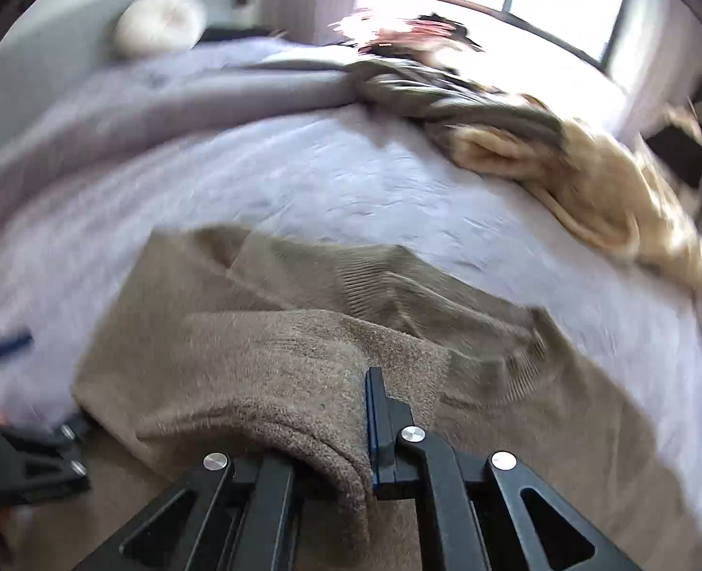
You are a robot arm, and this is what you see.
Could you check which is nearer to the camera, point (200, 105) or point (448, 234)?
point (448, 234)

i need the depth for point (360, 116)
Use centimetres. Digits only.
38.3

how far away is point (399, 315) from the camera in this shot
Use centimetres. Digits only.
16.5

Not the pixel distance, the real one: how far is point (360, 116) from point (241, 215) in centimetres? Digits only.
27.2

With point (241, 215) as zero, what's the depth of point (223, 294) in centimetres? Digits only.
-6.7

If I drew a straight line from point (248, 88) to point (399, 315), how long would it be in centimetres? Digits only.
40.6

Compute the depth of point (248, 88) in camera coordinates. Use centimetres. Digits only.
35.2

